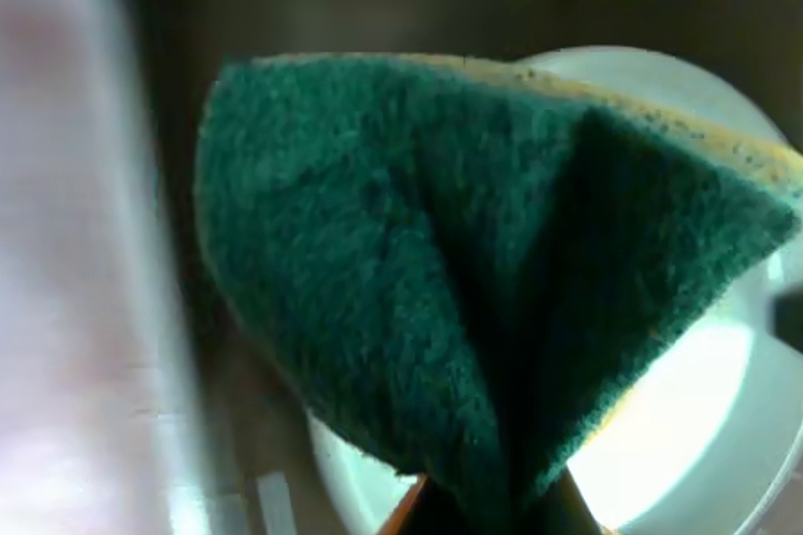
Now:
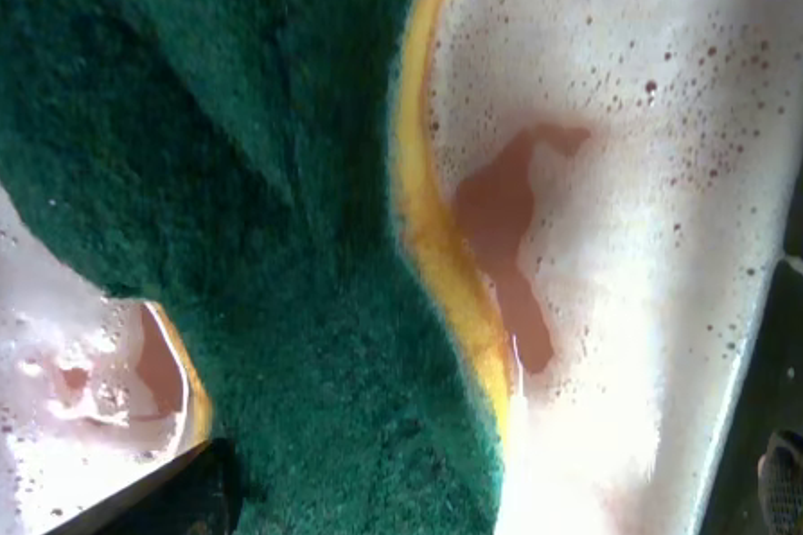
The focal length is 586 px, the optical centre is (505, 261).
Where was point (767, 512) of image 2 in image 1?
on the gripper
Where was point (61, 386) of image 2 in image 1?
out of view
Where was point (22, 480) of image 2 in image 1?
out of view
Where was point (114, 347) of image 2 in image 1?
out of view
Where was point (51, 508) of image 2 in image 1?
out of view
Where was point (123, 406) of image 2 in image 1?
out of view
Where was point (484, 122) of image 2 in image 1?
out of view
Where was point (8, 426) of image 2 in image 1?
out of view
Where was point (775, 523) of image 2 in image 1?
on the gripper
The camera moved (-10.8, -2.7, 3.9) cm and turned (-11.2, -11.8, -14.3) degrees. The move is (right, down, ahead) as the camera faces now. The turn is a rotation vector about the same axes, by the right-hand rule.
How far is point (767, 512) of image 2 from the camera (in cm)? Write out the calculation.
In image 1: it moves with the camera, so can't triangulate
Depth by eye ≈ 9.5 cm
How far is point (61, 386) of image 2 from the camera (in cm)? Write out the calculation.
In image 1: out of view, so can't triangulate
Depth by eye ≈ 12.0 cm
